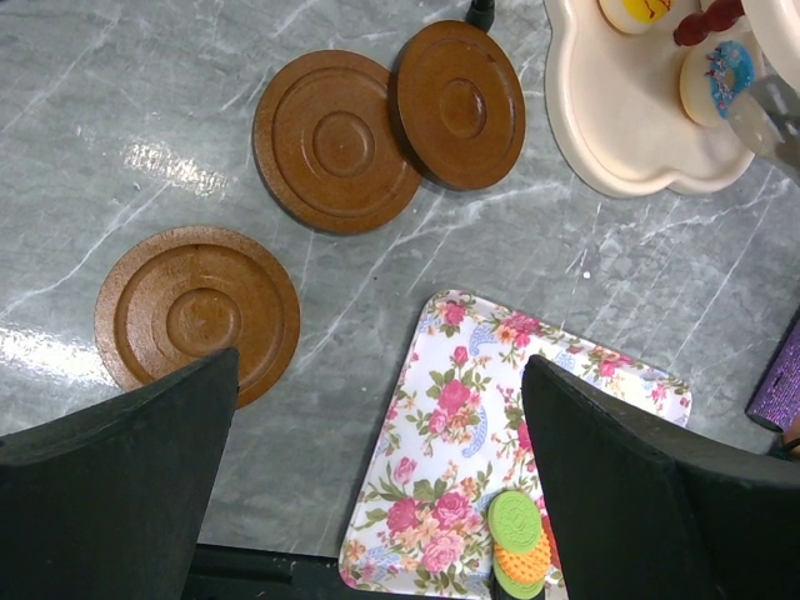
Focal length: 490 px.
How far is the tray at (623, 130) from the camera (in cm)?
40.2
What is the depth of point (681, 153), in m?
0.426
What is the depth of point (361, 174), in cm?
30.9
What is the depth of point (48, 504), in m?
0.068
